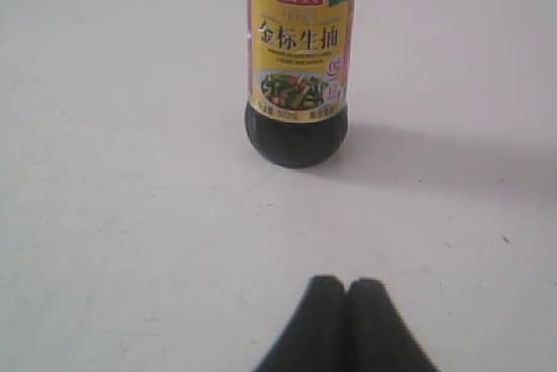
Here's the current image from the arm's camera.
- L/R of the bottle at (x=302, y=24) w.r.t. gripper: left
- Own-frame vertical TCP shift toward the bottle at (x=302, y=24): up
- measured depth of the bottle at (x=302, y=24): 34 cm
